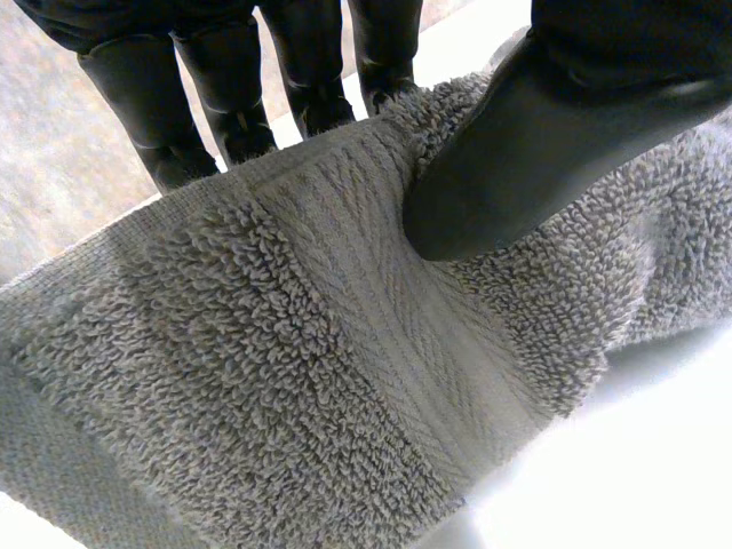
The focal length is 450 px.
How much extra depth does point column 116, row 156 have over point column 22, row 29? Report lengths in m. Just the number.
0.097
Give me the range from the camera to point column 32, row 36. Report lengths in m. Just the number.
0.524
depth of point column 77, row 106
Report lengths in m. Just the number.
0.571
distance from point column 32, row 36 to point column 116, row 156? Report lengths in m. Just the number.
0.155
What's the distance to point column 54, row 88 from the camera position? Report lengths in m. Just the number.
0.552
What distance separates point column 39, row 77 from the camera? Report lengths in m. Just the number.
0.541
